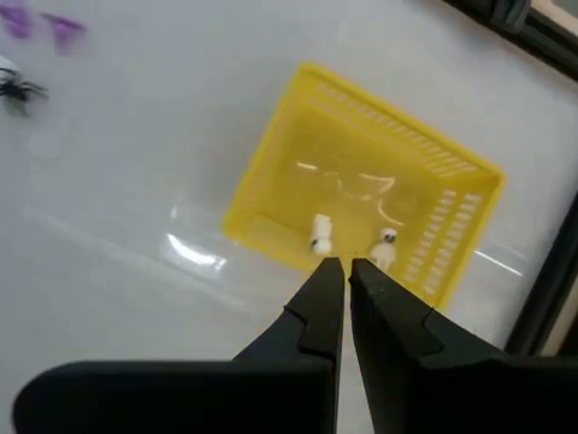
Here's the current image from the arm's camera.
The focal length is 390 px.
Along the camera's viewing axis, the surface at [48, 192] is 0.28m out.
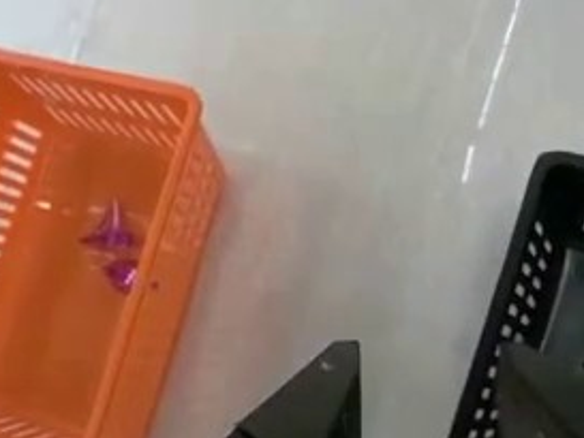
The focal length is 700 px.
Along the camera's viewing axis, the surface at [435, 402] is 0.26m out.
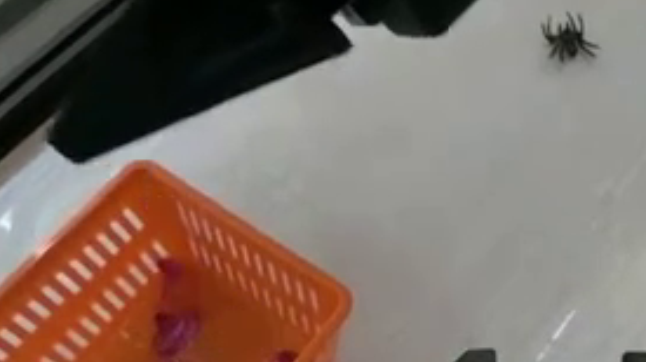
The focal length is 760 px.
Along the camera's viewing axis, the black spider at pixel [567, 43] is 0.40m out.
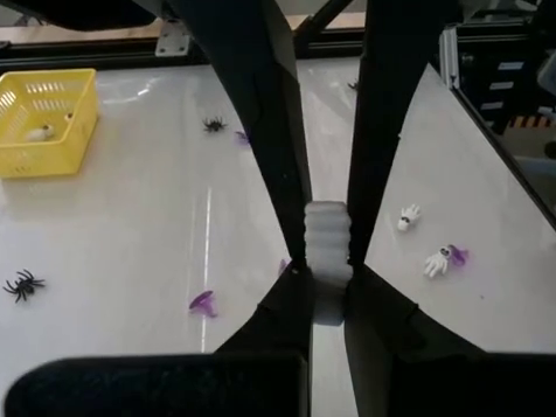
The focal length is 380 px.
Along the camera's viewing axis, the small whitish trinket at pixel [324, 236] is 0.10m out.
